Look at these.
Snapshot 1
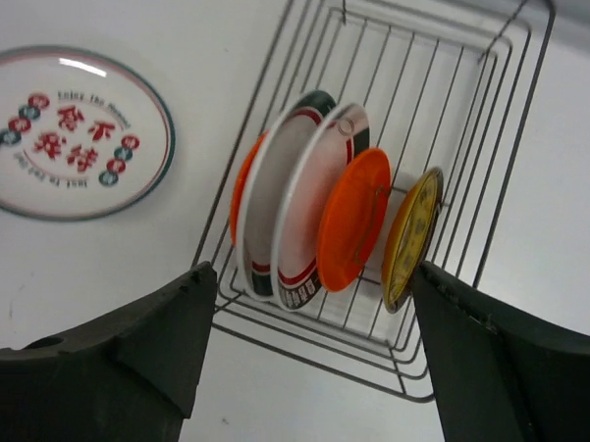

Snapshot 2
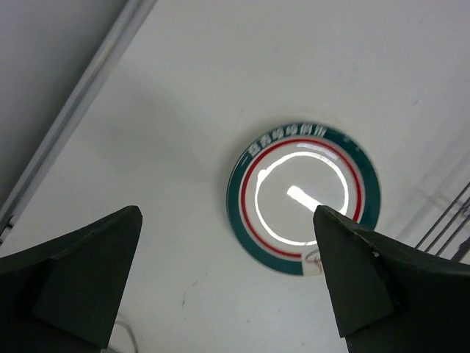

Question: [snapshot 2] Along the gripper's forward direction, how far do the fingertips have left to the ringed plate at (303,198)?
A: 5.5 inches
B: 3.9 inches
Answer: A

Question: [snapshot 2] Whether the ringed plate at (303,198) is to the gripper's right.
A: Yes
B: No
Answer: A

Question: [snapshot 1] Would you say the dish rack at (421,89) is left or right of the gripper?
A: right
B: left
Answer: A

